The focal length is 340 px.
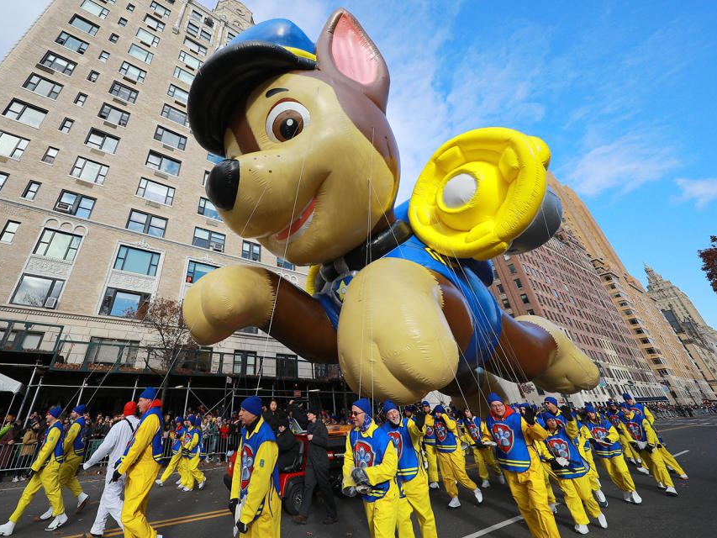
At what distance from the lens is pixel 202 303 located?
9.99 ft

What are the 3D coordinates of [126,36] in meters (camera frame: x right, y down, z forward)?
(-16.57, -16.57, 23.80)

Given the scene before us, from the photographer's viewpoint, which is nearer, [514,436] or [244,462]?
[244,462]

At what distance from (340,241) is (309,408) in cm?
520

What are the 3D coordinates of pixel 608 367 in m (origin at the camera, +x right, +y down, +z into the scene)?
(33.06, 13.11, 45.36)

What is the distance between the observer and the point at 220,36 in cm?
3003

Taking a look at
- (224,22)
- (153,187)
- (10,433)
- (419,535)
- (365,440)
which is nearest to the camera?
(365,440)

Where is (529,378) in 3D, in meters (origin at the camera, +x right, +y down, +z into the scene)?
(2.58, 1.65, 5.13)

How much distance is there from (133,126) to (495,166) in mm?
24508

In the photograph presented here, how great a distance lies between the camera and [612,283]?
6667cm

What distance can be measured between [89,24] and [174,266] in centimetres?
1894

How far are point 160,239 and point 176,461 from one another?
1391cm

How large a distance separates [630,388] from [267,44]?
62.3 metres

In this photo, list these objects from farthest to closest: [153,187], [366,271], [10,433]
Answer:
[153,187] > [10,433] > [366,271]

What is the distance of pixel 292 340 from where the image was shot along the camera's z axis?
11.5 ft

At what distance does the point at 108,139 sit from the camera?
19748mm

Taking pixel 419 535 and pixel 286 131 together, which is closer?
pixel 286 131

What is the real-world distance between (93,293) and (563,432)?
18.8 meters

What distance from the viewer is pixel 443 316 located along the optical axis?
2.86 metres

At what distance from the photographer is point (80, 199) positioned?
681 inches

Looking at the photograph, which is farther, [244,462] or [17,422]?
[17,422]

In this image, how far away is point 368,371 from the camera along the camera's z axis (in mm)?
2564

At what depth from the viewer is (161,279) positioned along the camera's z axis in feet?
57.9
